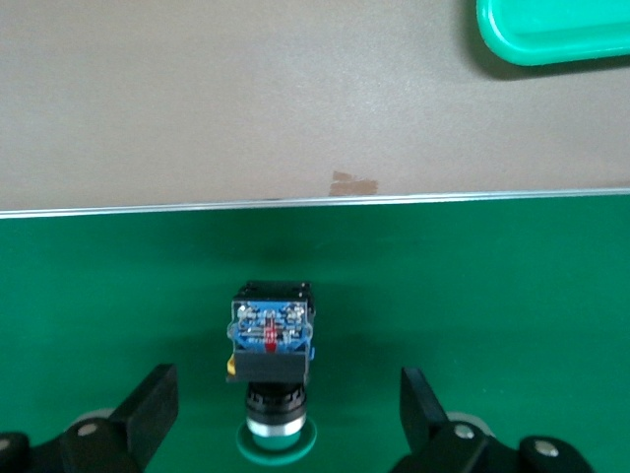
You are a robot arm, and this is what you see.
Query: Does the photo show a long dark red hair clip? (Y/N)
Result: N
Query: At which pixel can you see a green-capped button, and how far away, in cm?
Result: (x=271, y=345), 14 centimeters
